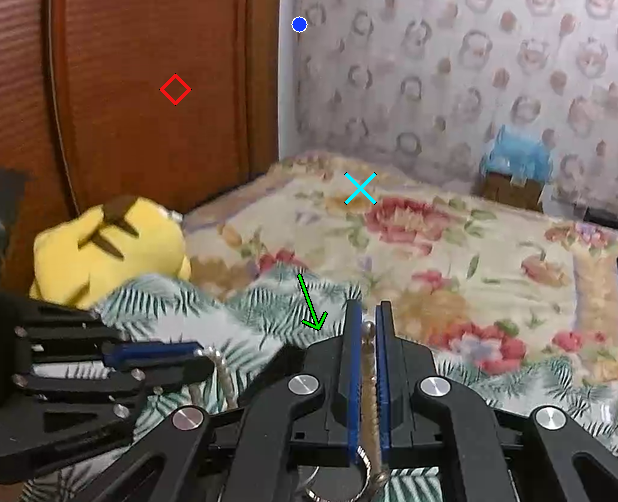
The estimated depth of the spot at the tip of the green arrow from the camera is 2.4 feet.
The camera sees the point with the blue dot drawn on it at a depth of 6.5 feet.
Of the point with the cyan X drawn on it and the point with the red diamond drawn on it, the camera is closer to the point with the red diamond drawn on it.
